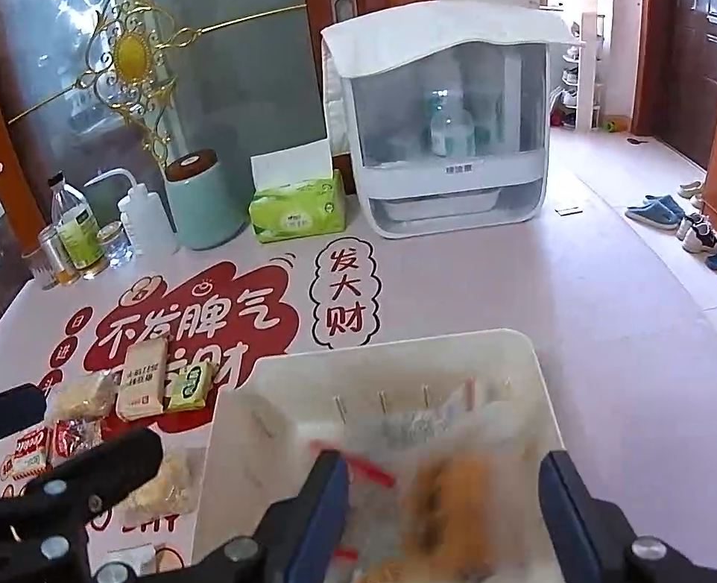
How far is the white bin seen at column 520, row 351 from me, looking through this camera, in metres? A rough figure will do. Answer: 0.33
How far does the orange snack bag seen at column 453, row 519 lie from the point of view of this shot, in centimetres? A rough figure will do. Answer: 26
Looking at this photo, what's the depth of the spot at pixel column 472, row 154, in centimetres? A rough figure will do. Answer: 53
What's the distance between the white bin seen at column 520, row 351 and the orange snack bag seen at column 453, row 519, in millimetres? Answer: 136
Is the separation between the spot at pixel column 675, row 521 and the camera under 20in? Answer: yep
